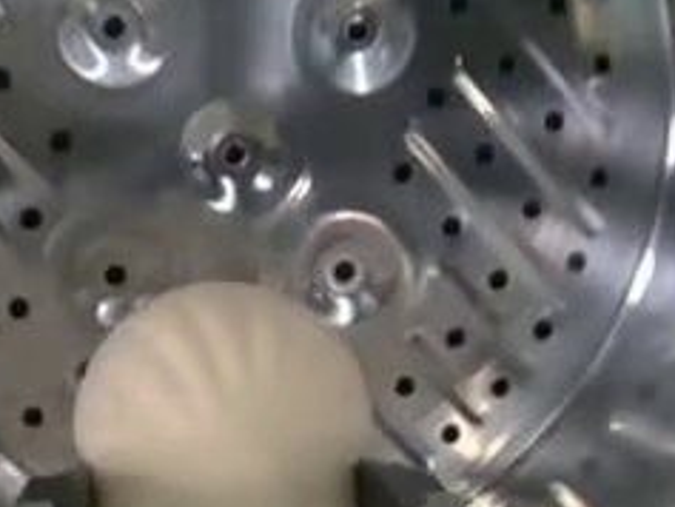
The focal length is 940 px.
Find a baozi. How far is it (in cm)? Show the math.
Position in the image: (226, 417)
Opposite edges: (75, 427), (374, 427)
Apparent span = 374 - 75 = 299 px
Real span ~ 7.6 cm
Distance = focal length * real span / apparent span = 940 * 7.6 / 299 = 23.9 cm
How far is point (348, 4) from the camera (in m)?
0.277
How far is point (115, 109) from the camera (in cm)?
27.5
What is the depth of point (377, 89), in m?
0.283
